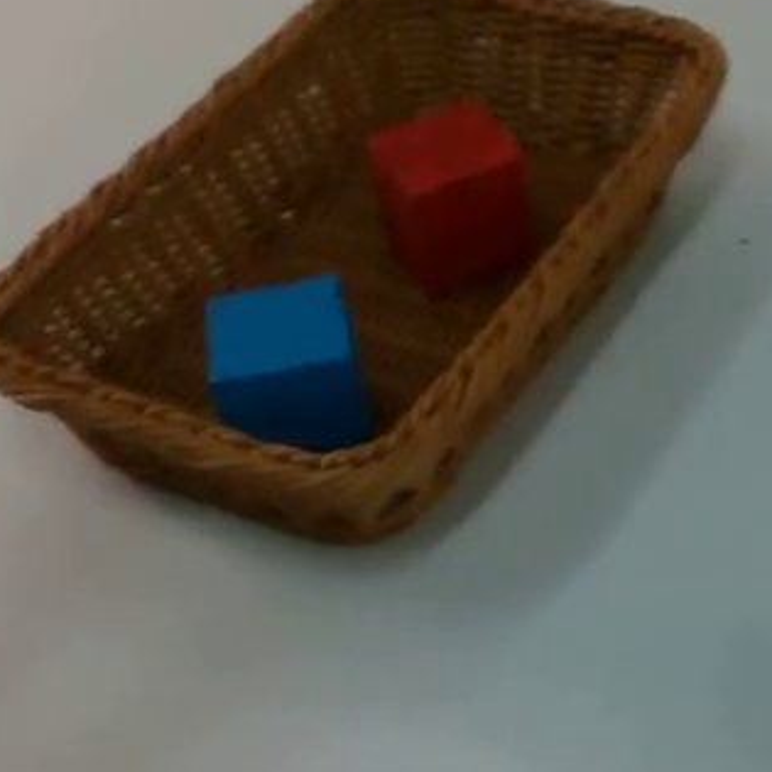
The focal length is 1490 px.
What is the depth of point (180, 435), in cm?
48.8
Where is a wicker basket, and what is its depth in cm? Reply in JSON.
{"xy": [248, 192], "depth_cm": 63.0}
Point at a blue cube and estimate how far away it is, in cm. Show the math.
Position in the image: (287, 383)
Endpoints: (210, 384), (357, 357)
Size in pixels = √((357 − 210)² + (384 − 357)²) = 149 px
Actual size ≈ 5.0 cm
Distance from the camera = focal length × actual size ÷ size in pixels = 1490 × 5.0 ÷ 149 = 50.0 cm
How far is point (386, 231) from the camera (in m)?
0.629
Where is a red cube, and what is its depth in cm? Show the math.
Position in the image: (452, 170)
Endpoints: (431, 116), (485, 278)
Size in pixels = √((485 − 431)² + (278 − 116)²) = 171 px
Actual size ≈ 6.6 cm
Distance from the camera = focal length × actual size ÷ size in pixels = 1490 × 6.6 ÷ 171 = 57.5 cm
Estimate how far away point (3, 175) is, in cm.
70.6
